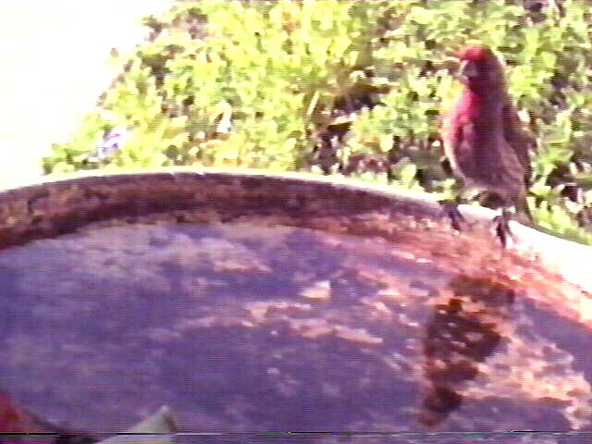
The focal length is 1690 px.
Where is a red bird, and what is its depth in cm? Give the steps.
Location: (488, 134)
Edge pixels: (470, 47), (505, 243)
Size in pixels = √((505 − 470)² + (243 − 47)²) = 199 px
Actual size ≈ 12.0 cm
Depth = focal length × actual size / size in pixels = 1690 × 12.0 / 199 = 101.9 cm
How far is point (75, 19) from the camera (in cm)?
100.5
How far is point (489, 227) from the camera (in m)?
1.02
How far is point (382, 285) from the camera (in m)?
1.02
